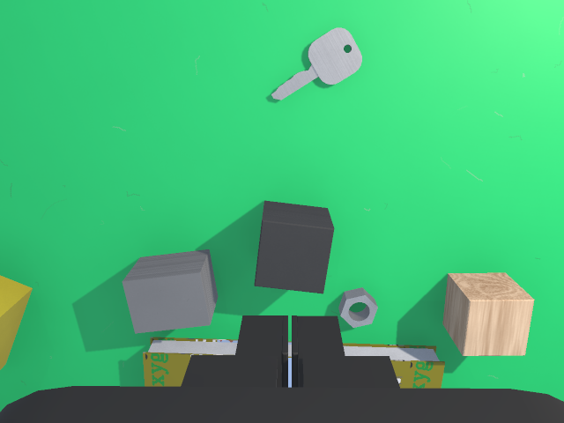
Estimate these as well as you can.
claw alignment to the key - 18 mm to the right, then 84 mm up
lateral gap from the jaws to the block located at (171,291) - 61 mm to the left
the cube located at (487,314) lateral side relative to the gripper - right
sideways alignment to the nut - 43 mm to the right
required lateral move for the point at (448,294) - right
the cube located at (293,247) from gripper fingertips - 86 mm
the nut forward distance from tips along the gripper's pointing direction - 117 mm
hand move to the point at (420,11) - 65 mm to the right, then 108 mm up, then 123 mm forward
